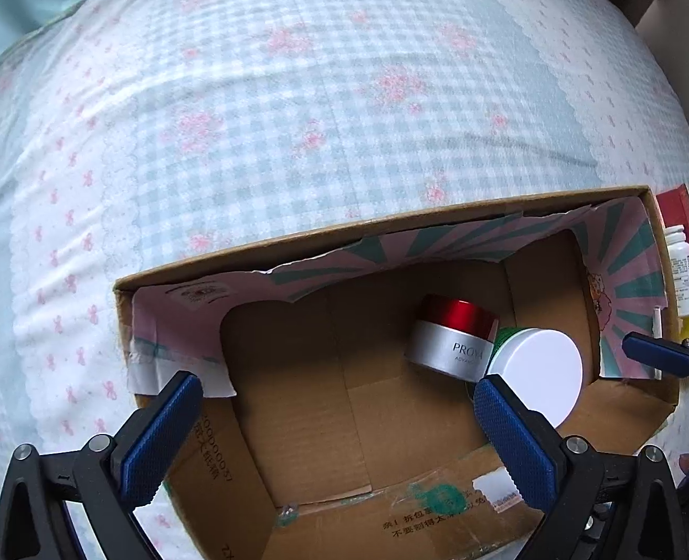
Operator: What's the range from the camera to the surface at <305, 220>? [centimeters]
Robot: 21.6 cm
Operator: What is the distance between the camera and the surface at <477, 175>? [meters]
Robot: 0.231 m
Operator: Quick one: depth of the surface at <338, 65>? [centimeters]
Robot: 23.0 cm
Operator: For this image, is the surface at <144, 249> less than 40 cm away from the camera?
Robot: yes
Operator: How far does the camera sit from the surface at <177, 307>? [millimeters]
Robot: 144 mm
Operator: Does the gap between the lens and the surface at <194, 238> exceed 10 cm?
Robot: yes
